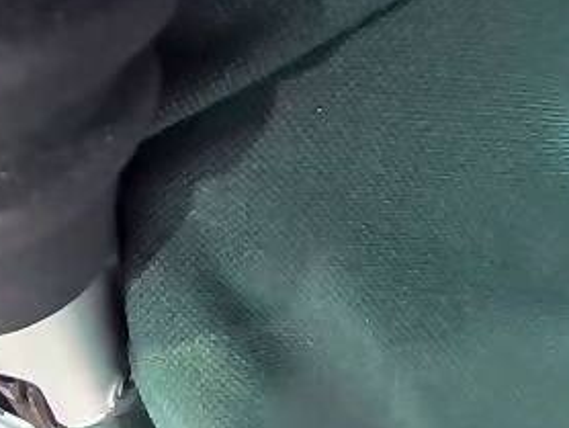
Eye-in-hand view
Depth to the spot at pixel (394, 1), please. Answer in cm.
7.0 centimetres
What's the distance to the spot at pixel (201, 400) from the camera position? Answer in cm.
8.2 centimetres
I'm wondering how far the spot at pixel (463, 261) is from the spot at pixel (154, 58). Answer in cm.
4.6 centimetres
Where along the depth axis is the spot at pixel (265, 72), counting from the camera? Answer in cm.
6.9 centimetres
I want to know how far the spot at pixel (285, 175) is from the camera. Answer in cm.
7.6 centimetres
For this image, is the spot at pixel (230, 138) less than 3.5 centimetres away from the camera?
no
Estimate depth: the spot at pixel (154, 58). Answer in cm.
6.2 centimetres
What distance separates the spot at pixel (230, 138) from the spot at pixel (285, 175)? Answer in cm.
0.8 centimetres
